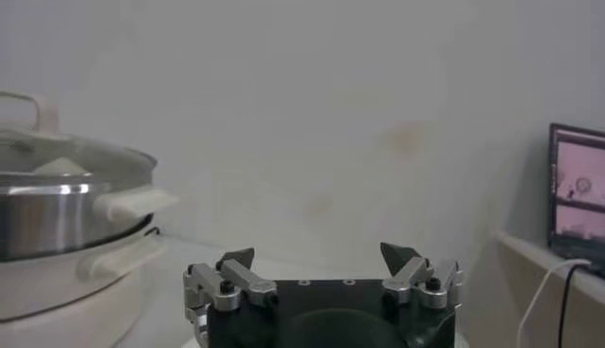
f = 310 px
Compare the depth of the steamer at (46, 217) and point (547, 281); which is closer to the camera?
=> the steamer at (46, 217)
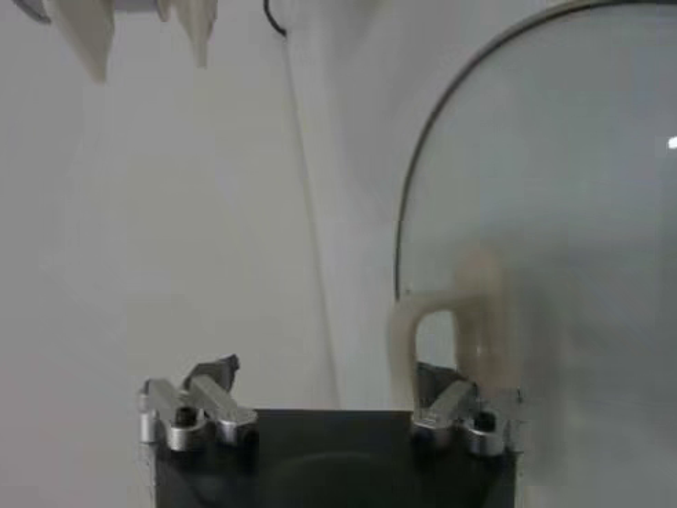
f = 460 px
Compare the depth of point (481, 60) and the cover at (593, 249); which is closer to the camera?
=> the cover at (593, 249)
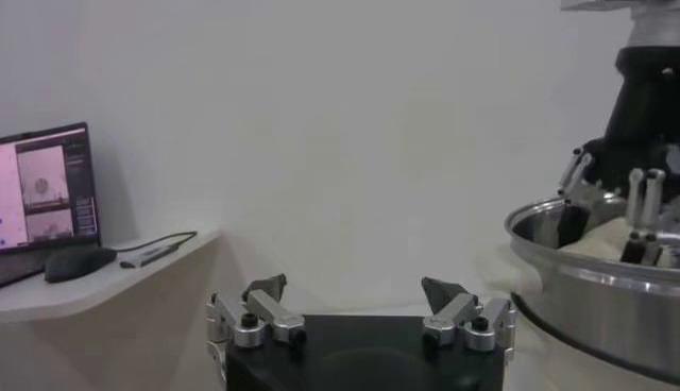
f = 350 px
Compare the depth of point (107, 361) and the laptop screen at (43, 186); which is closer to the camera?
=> the laptop screen at (43, 186)
